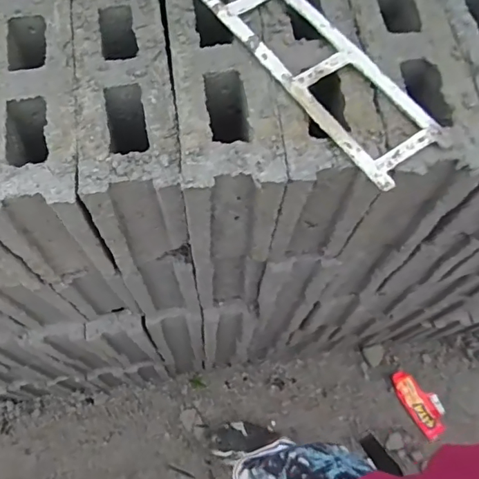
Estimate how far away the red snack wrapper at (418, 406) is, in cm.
133.1
